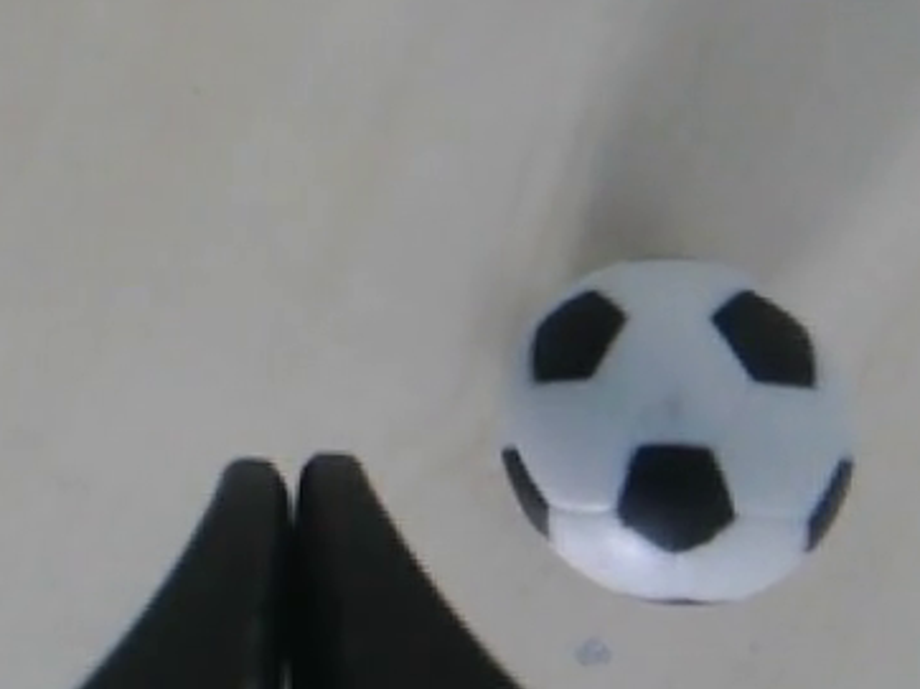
- the soccer ball breadth: 3.2 cm
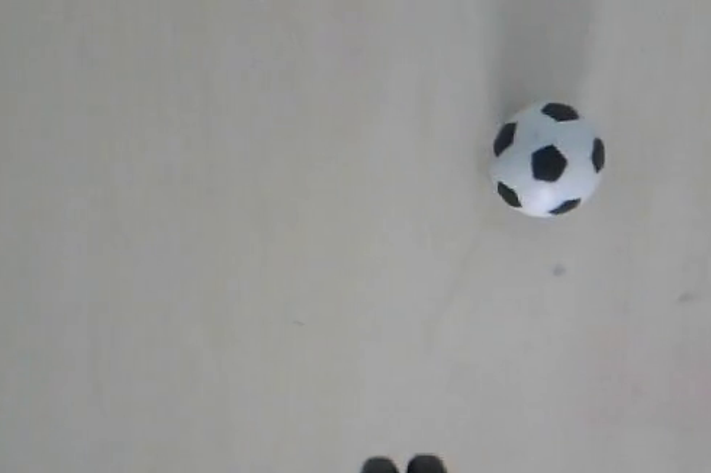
- the ball breadth: 3.2 cm
